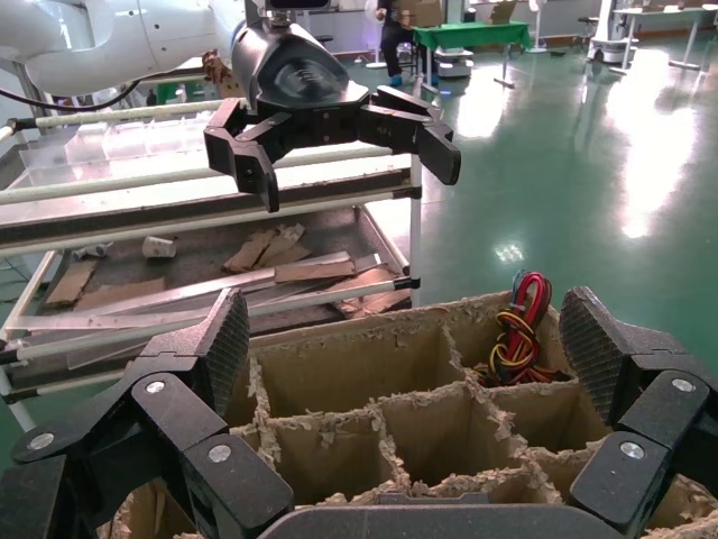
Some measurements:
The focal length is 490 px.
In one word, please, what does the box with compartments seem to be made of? Cardboard
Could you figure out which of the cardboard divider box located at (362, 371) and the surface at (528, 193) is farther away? the surface at (528, 193)
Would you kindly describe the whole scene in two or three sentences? In the foreground, the black fingers of a gripper reach over a worn, divided box with a bundle of red, yellow and black wires in one compartment. Behind it, a white robot arm with a black gripper hangs near a shelved rack holding scraps and clear containers. The room has a shiny green floor, with tables, equipment and a partly visible person in the background.
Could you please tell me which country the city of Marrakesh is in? Marrakesh is in Morocco.
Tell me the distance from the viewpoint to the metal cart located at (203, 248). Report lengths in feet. about 5.6 feet
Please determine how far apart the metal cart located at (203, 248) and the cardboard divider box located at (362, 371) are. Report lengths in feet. about 4.4 feet
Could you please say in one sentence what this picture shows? A black gripper is positioned over a box split into compartments, one of which holds a bundle of colourful wires, with a robot arm and a rack behind it.
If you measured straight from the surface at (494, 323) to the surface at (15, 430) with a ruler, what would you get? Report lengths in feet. about 6.1 feet
